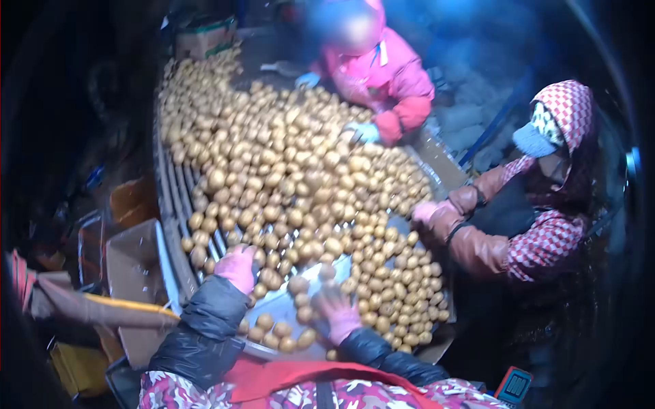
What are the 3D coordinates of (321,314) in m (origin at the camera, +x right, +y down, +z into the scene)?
(0.001, 0.285, 0.475)

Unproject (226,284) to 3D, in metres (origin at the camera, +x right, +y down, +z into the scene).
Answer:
(-0.168, 0.149, 0.326)

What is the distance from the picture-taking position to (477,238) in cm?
42.0

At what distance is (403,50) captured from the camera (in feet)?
1.920

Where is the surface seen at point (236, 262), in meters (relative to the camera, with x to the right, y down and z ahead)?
(-0.165, 0.121, 0.377)

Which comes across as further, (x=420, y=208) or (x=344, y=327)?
(x=420, y=208)

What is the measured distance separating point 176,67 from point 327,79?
1041 millimetres

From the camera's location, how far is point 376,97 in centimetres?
78.9

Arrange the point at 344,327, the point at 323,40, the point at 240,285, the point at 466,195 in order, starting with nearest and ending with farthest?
the point at 240,285 → the point at 344,327 → the point at 466,195 → the point at 323,40

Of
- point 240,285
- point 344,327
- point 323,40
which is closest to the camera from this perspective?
point 240,285

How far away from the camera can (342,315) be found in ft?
1.506

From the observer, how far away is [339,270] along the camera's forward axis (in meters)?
0.589

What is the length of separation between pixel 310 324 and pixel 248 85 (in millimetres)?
1115

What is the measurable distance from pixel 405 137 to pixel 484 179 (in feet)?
1.827

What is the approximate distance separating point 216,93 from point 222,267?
0.772 meters

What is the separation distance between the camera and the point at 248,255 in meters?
0.400

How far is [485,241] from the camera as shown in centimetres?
39.6

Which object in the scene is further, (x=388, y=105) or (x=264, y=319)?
(x=388, y=105)

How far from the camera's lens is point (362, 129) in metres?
0.729

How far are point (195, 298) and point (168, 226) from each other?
0.286m

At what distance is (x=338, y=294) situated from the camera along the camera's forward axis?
49.3 cm

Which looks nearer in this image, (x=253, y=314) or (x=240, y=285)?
(x=240, y=285)

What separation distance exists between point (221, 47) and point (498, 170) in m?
1.645
